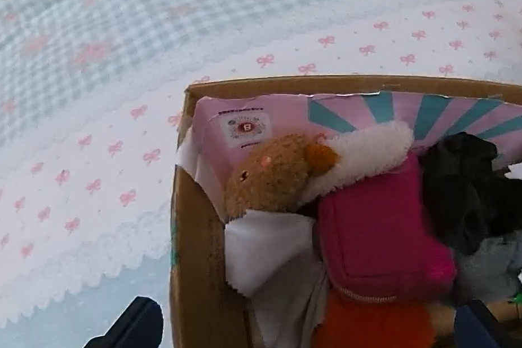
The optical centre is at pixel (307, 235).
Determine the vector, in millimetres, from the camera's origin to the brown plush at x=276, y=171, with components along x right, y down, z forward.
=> [-16, -18, 180]
